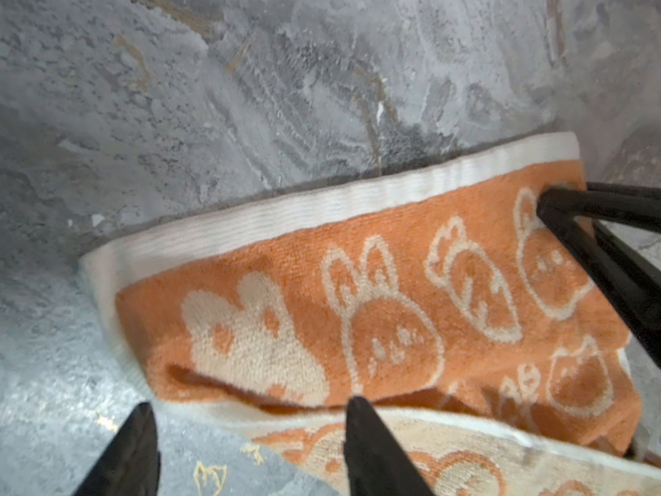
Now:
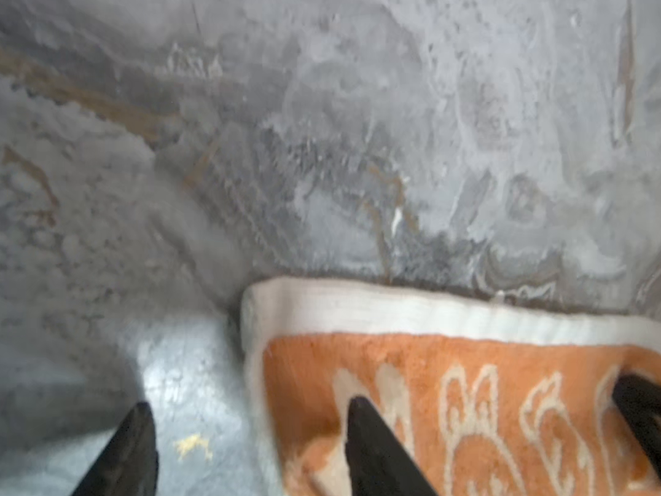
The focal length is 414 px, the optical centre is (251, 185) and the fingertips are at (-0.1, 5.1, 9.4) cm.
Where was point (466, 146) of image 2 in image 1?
[428, 57]
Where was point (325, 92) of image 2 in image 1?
[320, 10]
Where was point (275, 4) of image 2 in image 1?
out of view
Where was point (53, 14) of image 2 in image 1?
out of view
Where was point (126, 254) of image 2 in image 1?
[191, 116]
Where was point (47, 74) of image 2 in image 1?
out of view
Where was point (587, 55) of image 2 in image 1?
out of view
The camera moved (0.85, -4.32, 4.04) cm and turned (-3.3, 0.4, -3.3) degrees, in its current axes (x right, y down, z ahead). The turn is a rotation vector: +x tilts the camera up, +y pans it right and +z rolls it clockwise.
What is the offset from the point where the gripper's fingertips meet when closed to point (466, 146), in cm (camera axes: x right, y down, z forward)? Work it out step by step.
Match in image 1: (428, 57)
Lens distortion: small, but non-square pixels can throw off triangulation
Depth ≈ 12.7 cm
Right of the camera = (x − centre x) × depth / focal length = (466 − 251) × 12.7 / 414 = 6.6 cm
Down from the camera = (y − centre y) × depth / focal length = (146 − 185) × 12.7 / 414 = -1.2 cm
From the fingertips = (right, down, depth) − fingertips = (6.6, -1.2, 12.7) − (-0.1, 5.1, 9.4) = (6.7, -6.3, 3.3) cm
Is that point where the fingertips would close? no
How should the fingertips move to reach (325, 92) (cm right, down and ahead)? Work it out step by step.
Match in image 1: (320, 10)
Lens distortion: small, but non-square pixels can throw off triangulation
Depth ≈ 10.3 cm
Right of the camera = (x − centre x) × depth / focal length = (325 − 251) × 10.3 / 414 = 1.8 cm
Down from the camera = (y − centre y) × depth / focal length = (92 − 185) × 10.3 / 414 = -2.3 cm
From the fingertips = (right, down, depth) − fingertips = (1.8, -2.3, 10.3) − (-0.1, 5.1, 9.4) = (1.9, -7.4, 0.9) cm
Is that point where the fingertips would close? no
